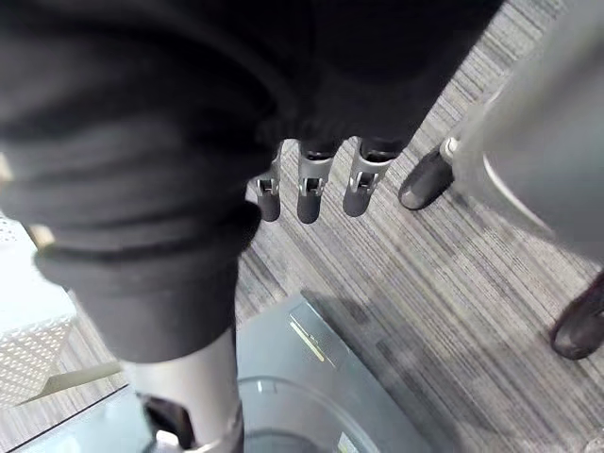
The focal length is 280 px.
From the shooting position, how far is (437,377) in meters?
0.58

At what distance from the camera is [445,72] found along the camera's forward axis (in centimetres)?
6.8

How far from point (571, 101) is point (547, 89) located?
0.01m

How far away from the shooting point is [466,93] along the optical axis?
19.72 inches

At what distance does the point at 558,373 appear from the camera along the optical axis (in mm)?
502

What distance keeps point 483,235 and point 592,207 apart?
427mm

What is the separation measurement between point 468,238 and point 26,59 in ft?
2.00

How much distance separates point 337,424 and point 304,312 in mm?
213

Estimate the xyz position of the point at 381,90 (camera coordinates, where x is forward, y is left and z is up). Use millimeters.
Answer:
(65, -20, 33)

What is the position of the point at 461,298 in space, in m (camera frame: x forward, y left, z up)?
(0.546, -0.320, -0.117)

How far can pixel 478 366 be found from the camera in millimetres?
548

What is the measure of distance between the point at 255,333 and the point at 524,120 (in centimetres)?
40.7

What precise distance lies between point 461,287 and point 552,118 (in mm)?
479

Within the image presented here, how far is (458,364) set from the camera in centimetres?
56.2

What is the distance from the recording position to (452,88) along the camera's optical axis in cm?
50.9

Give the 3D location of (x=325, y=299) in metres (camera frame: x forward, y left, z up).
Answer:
(0.649, -0.072, -0.142)

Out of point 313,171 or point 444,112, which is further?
point 444,112

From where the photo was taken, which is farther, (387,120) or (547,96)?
(547,96)

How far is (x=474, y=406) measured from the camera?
560mm

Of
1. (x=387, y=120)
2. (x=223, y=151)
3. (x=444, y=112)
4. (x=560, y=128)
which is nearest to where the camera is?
(x=223, y=151)

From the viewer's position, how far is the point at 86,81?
37 mm

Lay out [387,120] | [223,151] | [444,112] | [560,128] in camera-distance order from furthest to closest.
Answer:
[444,112]
[560,128]
[387,120]
[223,151]
